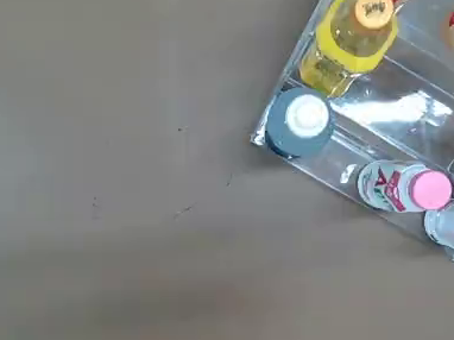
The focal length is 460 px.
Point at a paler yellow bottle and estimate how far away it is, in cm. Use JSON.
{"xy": [352, 36], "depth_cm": 35.6}
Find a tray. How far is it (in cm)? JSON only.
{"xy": [409, 111], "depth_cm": 57.9}
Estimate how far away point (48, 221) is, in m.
0.655
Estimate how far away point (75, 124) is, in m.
0.642
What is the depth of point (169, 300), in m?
0.667
